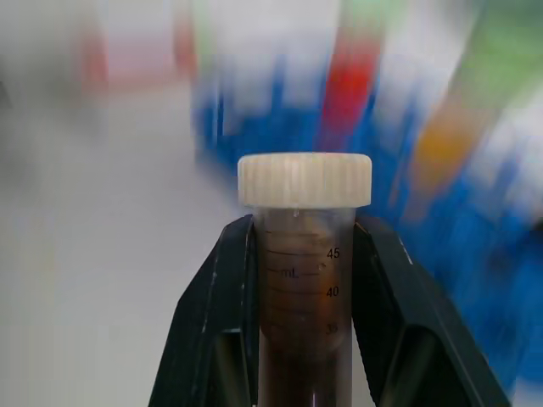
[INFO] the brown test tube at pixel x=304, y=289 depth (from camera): 7.7 cm
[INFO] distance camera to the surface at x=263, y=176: 7.7 cm
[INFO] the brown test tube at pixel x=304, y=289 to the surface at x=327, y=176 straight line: 2.6 cm
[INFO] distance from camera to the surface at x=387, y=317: 6.2 cm
